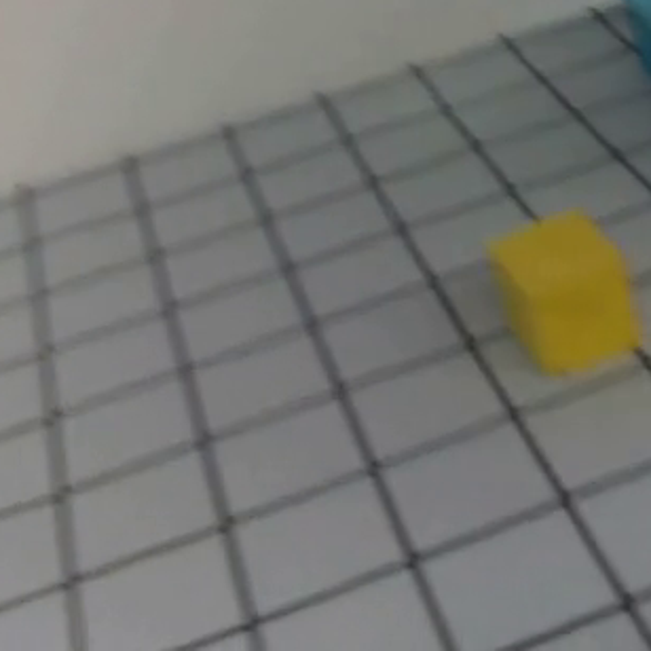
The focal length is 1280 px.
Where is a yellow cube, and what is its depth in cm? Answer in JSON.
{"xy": [561, 275], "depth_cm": 40.8}
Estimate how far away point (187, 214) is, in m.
0.551
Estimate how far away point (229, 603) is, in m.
0.364
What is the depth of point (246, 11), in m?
0.587
